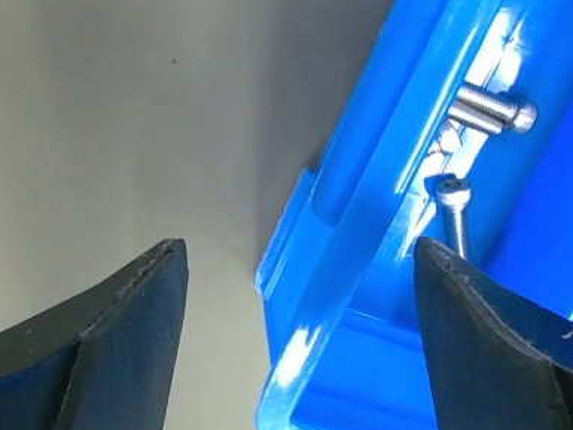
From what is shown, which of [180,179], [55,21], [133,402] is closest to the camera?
[133,402]

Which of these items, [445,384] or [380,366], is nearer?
[445,384]

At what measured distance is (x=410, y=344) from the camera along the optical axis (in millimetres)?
237

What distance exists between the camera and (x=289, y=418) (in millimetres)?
159

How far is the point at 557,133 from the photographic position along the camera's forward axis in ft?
0.728

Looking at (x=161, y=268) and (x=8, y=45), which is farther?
(x=8, y=45)

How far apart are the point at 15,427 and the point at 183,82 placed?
15.7 centimetres

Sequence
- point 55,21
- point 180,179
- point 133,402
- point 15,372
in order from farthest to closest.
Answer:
point 180,179 > point 55,21 > point 133,402 > point 15,372

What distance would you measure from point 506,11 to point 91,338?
18.6 cm

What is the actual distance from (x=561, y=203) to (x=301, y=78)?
106 mm

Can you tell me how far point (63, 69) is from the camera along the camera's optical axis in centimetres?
19.8

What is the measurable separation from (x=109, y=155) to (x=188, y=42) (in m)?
0.050

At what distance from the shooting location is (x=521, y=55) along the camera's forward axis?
0.212m

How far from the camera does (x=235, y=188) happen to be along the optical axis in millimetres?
221

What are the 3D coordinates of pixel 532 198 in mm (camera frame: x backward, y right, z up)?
(-226, 96, 6)

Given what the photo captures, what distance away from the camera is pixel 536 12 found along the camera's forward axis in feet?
0.677

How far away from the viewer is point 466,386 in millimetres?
103

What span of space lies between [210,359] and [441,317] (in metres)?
0.147

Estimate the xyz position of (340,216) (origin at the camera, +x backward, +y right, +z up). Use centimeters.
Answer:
(-14.5, 1.3, 0.0)

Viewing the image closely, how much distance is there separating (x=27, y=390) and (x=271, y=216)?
0.162 metres

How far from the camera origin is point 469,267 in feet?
0.393

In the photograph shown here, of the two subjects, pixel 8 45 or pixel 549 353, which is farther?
pixel 8 45

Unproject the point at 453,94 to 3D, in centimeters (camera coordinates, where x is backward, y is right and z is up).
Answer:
(-13.1, 3.8, 2.8)
